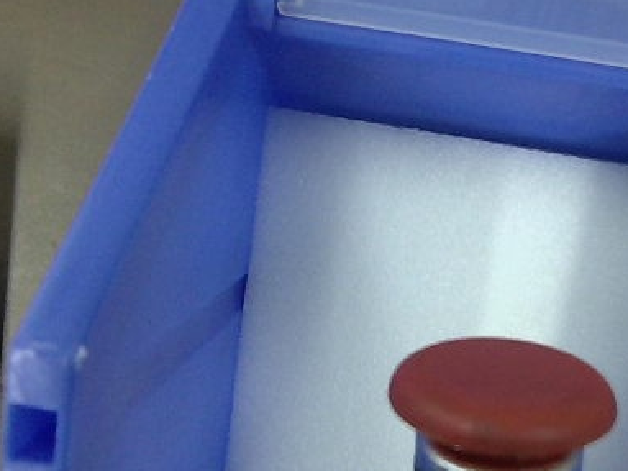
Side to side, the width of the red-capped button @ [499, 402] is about 0.04 m.
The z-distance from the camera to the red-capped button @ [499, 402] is 0.13 m.
